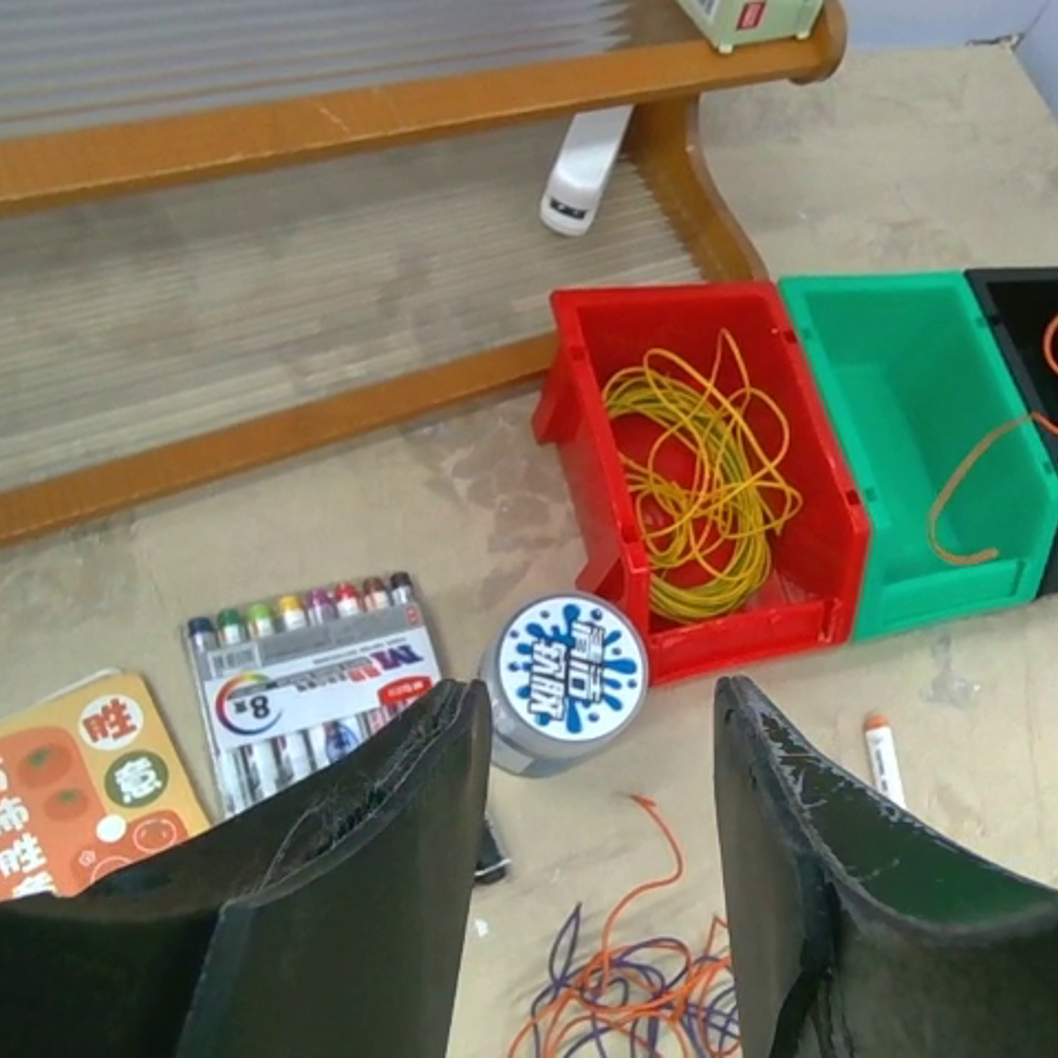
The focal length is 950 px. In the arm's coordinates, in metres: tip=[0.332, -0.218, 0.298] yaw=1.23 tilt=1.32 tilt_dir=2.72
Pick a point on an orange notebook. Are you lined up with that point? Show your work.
Orange notebook: at (47, 799)
Where the gripper would land, going straight down: (418, 897)
Gap right in the picture ~ -0.141 m
Gap up in the picture ~ 0.027 m
Picture right, in the arm's axes = (cos(yaw), sin(yaw)) = (cos(1.23), sin(1.23)) = (0.334, 0.942)
Picture up, in the arm's axes = (-sin(yaw), cos(yaw)) = (-0.942, 0.334)
Move = gap right * picture right + gap up * picture up = -0.141 * (0.334, 0.942) + 0.027 * (-0.942, 0.334) = (-0.073, -0.124) m
New position = tip + move = (0.332, -0.218) + (-0.073, -0.124) = (0.259, -0.342) m
Length of the move = sqrt((-0.073)**2 + (-0.124)**2) = 0.144 m
Lined up (within 0.02 m)? 0.144 >= 0.02, so no
